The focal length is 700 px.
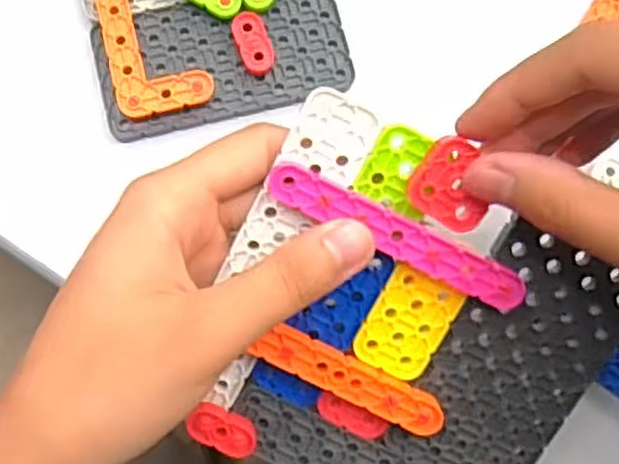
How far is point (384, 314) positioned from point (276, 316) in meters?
0.05

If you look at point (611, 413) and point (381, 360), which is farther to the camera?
point (611, 413)

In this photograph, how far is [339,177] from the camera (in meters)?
0.23

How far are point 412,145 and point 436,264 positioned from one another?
1.50 inches

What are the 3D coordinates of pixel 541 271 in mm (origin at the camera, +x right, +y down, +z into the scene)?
(73, 12, 238)

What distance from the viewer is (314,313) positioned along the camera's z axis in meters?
0.24

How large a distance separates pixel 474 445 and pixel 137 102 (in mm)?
173

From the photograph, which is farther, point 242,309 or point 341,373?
point 341,373

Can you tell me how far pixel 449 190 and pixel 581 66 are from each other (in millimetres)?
52

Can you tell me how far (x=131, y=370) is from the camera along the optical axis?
0.19 m

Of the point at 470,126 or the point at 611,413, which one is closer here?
the point at 470,126

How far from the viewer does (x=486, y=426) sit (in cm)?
25.3

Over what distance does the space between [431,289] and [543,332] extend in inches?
1.56

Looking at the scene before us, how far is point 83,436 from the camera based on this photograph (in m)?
0.18

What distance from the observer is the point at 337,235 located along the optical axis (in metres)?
0.21

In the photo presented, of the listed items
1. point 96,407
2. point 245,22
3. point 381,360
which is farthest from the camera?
point 245,22

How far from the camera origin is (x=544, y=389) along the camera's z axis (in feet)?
0.82

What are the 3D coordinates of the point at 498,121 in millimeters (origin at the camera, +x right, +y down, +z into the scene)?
(54, -32, 211)

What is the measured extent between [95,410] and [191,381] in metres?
0.03

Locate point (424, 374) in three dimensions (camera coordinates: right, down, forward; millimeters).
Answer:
(38, 47, 246)

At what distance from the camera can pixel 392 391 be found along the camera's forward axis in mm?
240

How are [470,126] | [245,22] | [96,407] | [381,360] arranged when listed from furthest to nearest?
[245,22] > [381,360] > [470,126] > [96,407]

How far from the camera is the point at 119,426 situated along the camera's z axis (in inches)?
7.40
